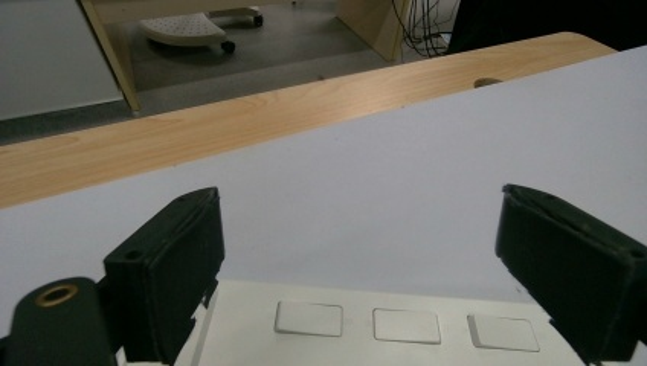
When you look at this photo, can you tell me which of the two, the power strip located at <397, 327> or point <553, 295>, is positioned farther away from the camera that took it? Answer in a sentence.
Depth comparison of the power strip located at <397, 327> and point <553, 295>: the farther is the power strip located at <397, 327>.
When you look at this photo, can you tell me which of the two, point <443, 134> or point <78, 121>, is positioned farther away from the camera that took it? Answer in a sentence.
Depth comparison of point <443, 134> and point <78, 121>: the farther is point <78, 121>.
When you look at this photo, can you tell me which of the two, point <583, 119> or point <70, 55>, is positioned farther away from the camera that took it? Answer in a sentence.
Depth comparison of point <583, 119> and point <70, 55>: the farther is point <70, 55>.
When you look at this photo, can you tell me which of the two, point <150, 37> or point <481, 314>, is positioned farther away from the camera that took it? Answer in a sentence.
Depth comparison of point <150, 37> and point <481, 314>: the farther is point <150, 37>.
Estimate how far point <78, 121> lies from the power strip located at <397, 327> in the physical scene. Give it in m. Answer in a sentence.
The power strip located at <397, 327> and point <78, 121> are 1.363 metres apart.
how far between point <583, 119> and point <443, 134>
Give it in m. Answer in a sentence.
In the real scene, point <583, 119> and point <443, 134> are separated by 0.147 metres, point to point.
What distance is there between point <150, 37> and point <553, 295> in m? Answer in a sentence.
The distance separating point <150, 37> and point <553, 295> is roughly 1.802 metres.
